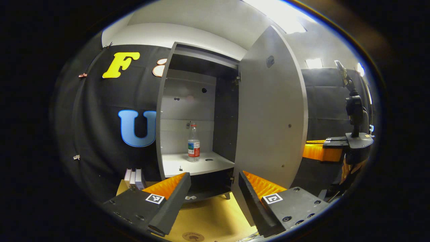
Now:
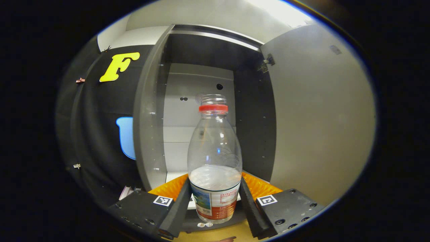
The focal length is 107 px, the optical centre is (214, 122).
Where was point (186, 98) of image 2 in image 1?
[178, 99]
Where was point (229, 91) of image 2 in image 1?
[211, 94]
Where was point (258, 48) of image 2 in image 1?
[236, 66]
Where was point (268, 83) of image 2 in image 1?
[237, 93]
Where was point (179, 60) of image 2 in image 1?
[176, 68]
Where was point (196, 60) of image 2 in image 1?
[188, 69]
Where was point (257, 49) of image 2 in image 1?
[234, 66]
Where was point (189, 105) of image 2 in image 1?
[181, 103]
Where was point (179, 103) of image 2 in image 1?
[173, 101]
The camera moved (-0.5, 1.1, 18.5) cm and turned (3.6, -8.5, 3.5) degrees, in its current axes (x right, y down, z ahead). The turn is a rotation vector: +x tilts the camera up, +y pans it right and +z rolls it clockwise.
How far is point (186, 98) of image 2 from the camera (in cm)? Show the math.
In image 1: (178, 99)
Lens distortion: too large to triangulate
Depth by eye ≈ 45.5 cm
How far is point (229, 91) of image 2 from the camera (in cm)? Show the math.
In image 1: (211, 94)
Lens distortion: too large to triangulate
Depth by eye ≈ 52.7 cm
